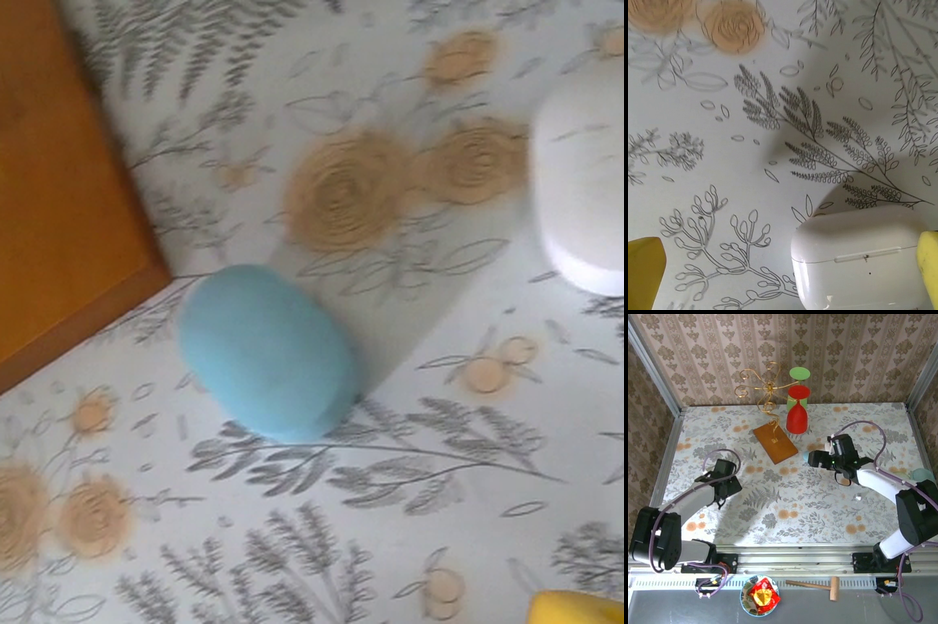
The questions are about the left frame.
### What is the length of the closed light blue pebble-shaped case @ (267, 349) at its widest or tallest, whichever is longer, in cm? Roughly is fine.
approximately 6 cm

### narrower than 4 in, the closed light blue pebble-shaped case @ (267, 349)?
yes

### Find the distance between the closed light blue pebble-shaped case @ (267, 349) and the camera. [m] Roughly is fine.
approximately 0.18 m

